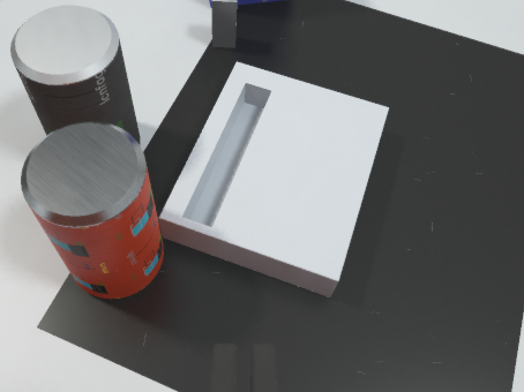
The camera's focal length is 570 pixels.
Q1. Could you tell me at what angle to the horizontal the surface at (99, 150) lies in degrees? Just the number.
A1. 0

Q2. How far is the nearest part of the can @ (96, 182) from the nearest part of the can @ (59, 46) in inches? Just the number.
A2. 1.2

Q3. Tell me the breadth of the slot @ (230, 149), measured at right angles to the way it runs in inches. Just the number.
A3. 0.9

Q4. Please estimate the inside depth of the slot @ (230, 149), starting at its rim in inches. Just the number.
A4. 1.0

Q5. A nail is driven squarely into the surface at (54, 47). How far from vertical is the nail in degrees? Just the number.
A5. 0

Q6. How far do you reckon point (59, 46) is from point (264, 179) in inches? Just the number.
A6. 6.4

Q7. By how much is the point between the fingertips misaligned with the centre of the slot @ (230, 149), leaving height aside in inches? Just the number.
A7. 8.0

